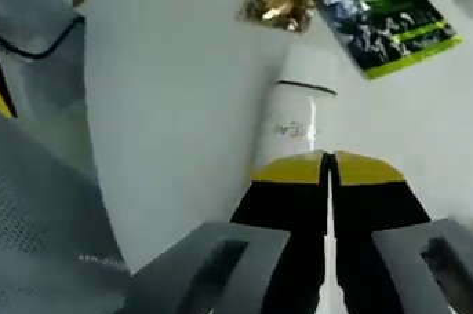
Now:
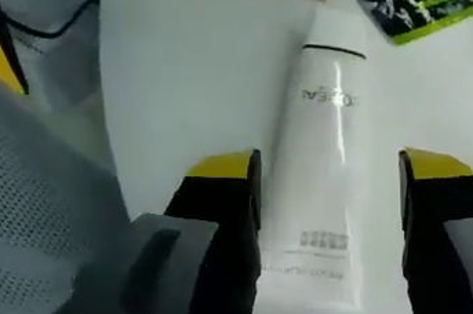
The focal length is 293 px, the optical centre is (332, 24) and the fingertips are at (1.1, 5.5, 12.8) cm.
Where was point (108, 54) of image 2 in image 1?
[93, 74]
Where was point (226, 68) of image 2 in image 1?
[206, 97]
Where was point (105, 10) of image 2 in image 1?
[90, 29]
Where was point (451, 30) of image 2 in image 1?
[425, 64]
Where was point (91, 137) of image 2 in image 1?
[74, 143]
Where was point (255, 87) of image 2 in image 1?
[232, 118]
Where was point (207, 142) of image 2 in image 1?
[187, 168]
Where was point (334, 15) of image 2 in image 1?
[307, 52]
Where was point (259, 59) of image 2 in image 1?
[237, 90]
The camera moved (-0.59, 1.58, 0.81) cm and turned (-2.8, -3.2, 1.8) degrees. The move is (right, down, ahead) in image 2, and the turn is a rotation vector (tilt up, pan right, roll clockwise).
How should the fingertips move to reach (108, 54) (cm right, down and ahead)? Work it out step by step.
Same point in image 1: (93, 74)
Lens distortion: too large to triangulate
Depth ≈ 18.5 cm
Right of the camera ≈ -18.1 cm
Down from the camera ≈ 2.4 cm
From the fingertips = (right, down, depth) - fingertips = (-18.1, 2.4, 18.5) - (1.1, 5.5, 12.8) = (-19.2, -3.1, 5.7) cm
If I closed now, would that point be between the fingertips? no
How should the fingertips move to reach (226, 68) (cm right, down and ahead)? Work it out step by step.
Same point in image 1: (206, 97)
Lens distortion: too large to triangulate
Depth ≈ 19.2 cm
Right of the camera ≈ -7.3 cm
Down from the camera ≈ 3.0 cm
From the fingertips = (right, down, depth) - fingertips = (-7.3, 3.0, 19.2) - (1.1, 5.5, 12.8) = (-8.4, -2.5, 6.4) cm
If I closed now, would that point be between the fingertips? no
